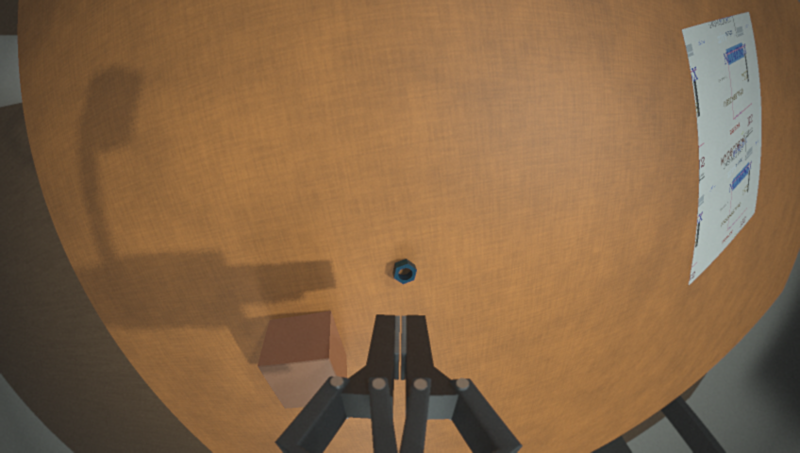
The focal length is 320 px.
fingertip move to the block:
5.6 centimetres left; 3.1 centimetres down; 0.4 centimetres forward
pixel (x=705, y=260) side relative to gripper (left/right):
right
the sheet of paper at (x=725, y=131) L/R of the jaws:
right
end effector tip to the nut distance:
5.3 centimetres
